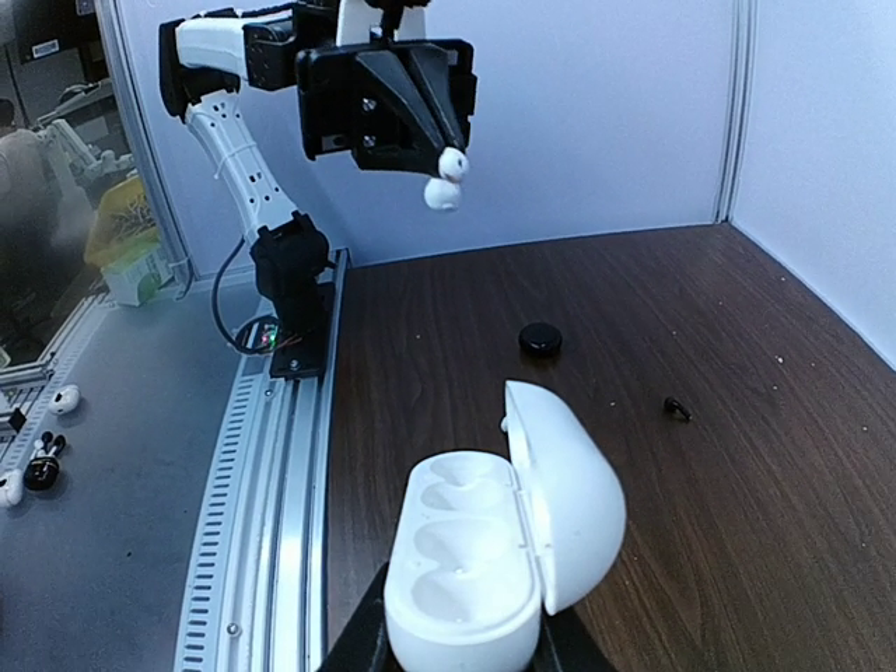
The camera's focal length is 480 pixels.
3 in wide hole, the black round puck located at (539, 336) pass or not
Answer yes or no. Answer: Yes
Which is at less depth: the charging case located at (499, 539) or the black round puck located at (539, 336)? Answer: The charging case
